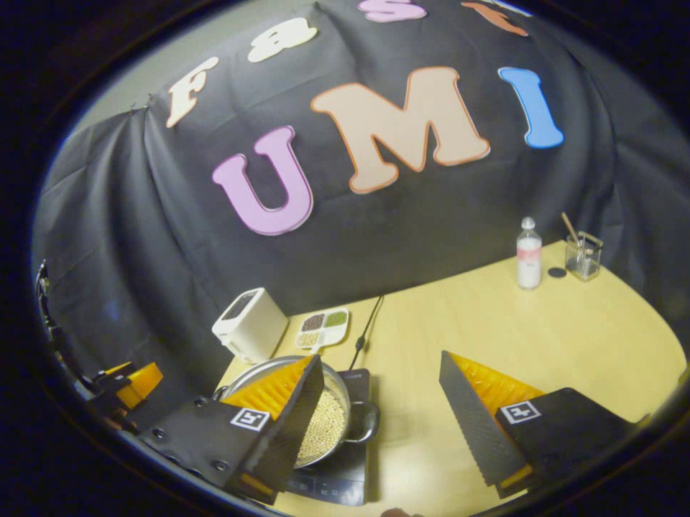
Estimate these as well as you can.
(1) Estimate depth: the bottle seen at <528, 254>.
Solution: 391 millimeters.
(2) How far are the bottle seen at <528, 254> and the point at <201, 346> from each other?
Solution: 1217 millimeters.
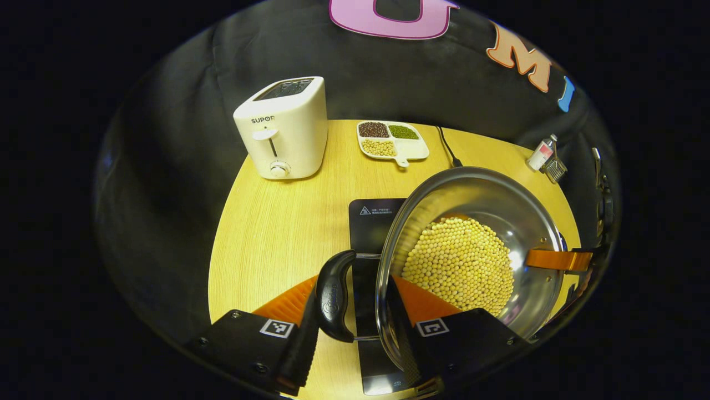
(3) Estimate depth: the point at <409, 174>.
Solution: 331 millimeters.
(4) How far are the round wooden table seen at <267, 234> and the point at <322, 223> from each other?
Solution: 91 millimeters.
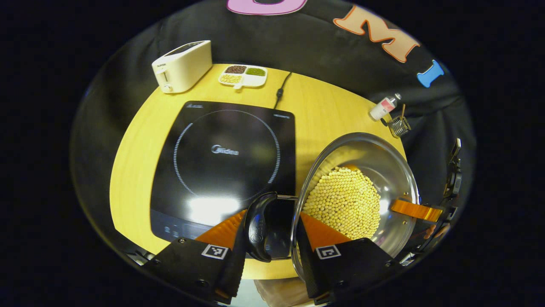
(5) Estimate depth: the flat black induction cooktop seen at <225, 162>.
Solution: 233 millimeters.
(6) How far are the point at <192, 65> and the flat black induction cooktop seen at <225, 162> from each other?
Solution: 342 millimeters.
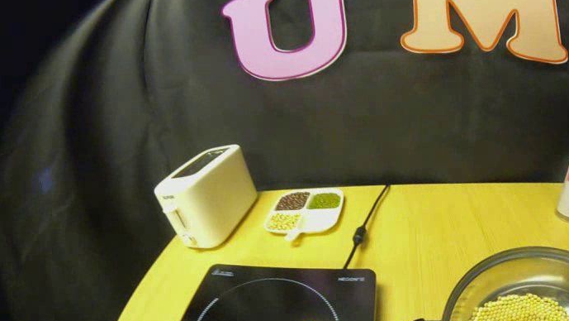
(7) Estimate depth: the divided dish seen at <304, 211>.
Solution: 514 millimeters.
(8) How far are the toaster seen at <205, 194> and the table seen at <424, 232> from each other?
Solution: 409 millimeters.
